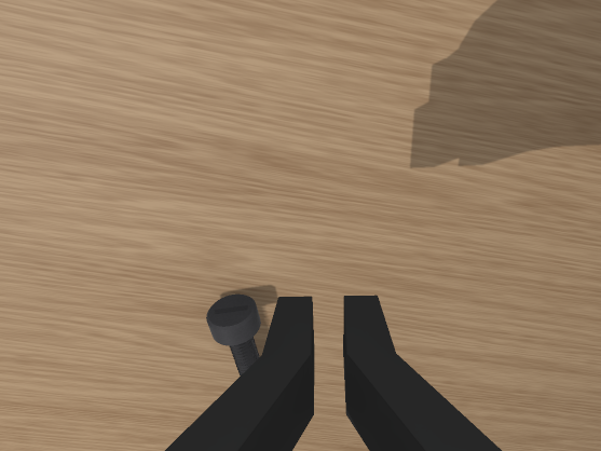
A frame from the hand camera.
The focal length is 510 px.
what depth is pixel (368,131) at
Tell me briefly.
Approximately 16.0 cm.
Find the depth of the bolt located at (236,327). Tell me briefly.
It's roughly 18.3 cm from the lens.
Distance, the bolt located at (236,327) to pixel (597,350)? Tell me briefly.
15.9 cm
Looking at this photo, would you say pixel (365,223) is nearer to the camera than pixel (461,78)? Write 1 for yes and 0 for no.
0
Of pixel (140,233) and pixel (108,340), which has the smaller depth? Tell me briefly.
Pixel (140,233).
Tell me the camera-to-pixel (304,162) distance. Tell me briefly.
Close to 16.7 cm.
